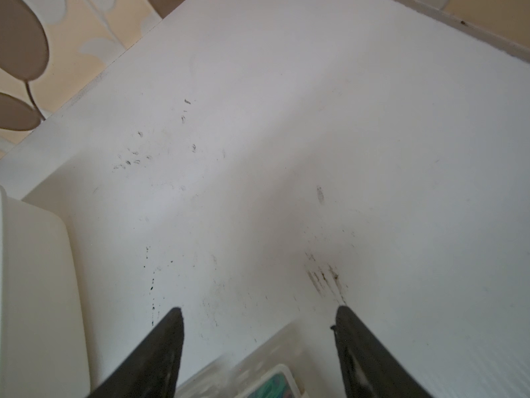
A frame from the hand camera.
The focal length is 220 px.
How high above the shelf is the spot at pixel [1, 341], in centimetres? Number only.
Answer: 7.0
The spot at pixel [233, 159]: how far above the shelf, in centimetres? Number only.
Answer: 0.0
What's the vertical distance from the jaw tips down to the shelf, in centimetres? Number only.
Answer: 6.9
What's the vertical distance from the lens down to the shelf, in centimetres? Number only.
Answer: 17.1
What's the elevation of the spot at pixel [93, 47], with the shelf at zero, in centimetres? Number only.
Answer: 2.7
